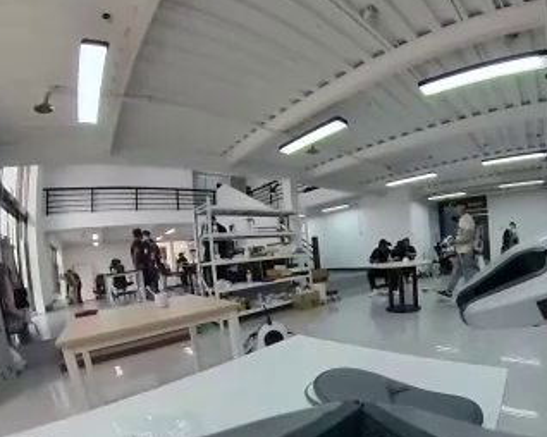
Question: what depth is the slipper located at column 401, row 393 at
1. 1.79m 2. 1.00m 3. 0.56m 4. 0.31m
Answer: 4

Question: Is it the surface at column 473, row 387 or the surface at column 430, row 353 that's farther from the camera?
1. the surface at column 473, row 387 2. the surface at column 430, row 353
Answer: 2

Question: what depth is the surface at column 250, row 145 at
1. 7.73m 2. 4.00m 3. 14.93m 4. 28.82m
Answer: 2

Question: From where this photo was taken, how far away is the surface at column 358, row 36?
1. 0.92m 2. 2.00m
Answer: 2

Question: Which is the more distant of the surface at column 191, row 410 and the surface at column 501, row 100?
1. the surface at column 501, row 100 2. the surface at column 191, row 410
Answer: 1

